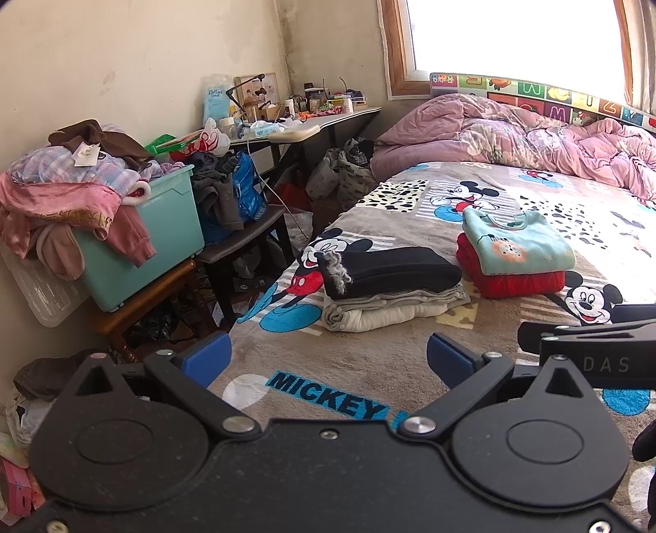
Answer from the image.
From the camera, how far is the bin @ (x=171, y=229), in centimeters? 86.5 centimeters
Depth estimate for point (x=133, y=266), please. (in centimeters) 75.9 centimeters
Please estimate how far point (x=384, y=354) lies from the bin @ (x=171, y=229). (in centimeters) 76.3 centimeters
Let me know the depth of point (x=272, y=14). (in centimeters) 157.7 centimeters
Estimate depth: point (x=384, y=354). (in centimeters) 43.2 centimeters
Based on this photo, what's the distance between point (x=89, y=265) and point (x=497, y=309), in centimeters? 94.6 centimeters
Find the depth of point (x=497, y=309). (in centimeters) 47.5 centimeters
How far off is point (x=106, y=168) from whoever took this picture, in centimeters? 59.8 centimeters
